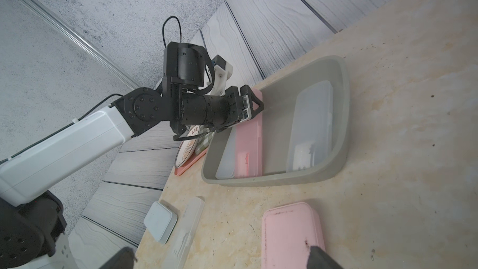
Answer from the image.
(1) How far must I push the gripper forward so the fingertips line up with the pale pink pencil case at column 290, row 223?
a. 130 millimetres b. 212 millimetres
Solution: a.
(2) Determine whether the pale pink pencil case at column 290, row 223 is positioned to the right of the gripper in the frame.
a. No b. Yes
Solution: b.
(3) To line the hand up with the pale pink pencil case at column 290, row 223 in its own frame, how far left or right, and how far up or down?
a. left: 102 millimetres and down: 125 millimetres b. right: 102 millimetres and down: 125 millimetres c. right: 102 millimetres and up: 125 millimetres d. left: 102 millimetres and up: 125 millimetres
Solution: b.
